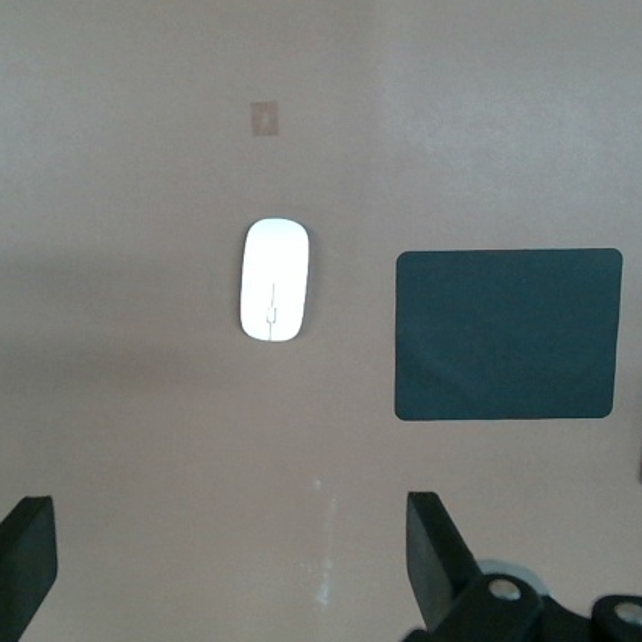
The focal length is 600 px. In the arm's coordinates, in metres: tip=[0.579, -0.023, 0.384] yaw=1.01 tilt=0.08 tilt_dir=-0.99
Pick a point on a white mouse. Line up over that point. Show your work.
White mouse: at (275, 255)
Going straight down, the gripper lands at: (274, 282)
Offset right in the picture ≈ 0.000 m
Offset up in the picture ≈ 0.024 m
Picture right, in the arm's axes = (cos(yaw), sin(yaw)) = (cos(1.01), sin(1.01)) = (0.532, 0.847)
Picture up, in the arm's axes = (-sin(yaw), cos(yaw)) = (-0.847, 0.532)
Move = offset right * picture right + offset up * picture up = 0.000 * (0.532, 0.847) + 0.024 * (-0.847, 0.532) = (-0.020, 0.013) m
Target = tip + move = (0.579, -0.023) + (-0.020, 0.013) = (0.559, -0.010) m
Length of the move = sqrt((-0.020)^2 + 0.013^2) = 0.024 m
Lined up already (within 0.02 m)? 0.024 >= 0.02, so no
